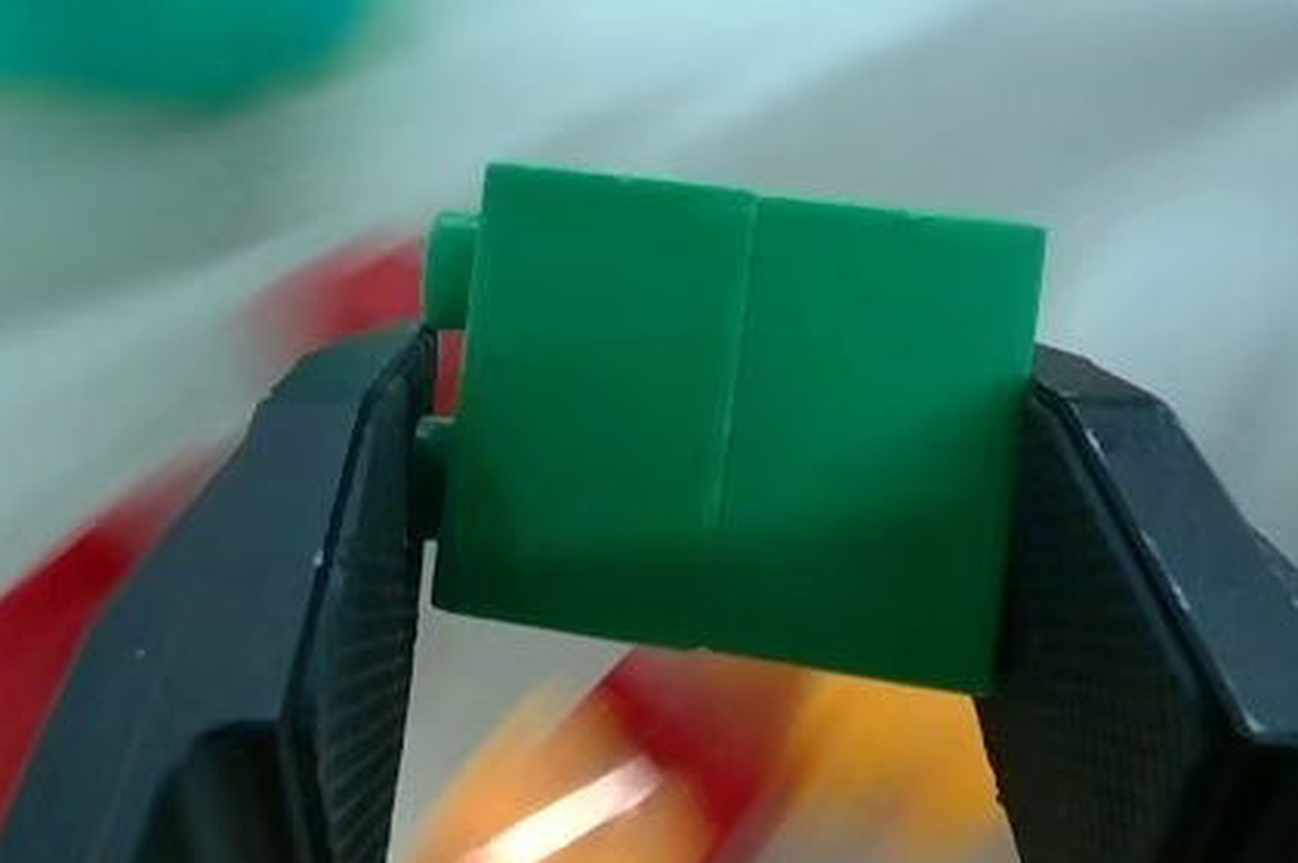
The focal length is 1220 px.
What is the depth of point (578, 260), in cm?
8.8
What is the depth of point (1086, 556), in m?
0.071
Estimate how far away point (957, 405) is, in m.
0.084
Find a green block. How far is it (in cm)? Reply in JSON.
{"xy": [735, 426], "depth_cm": 8.6}
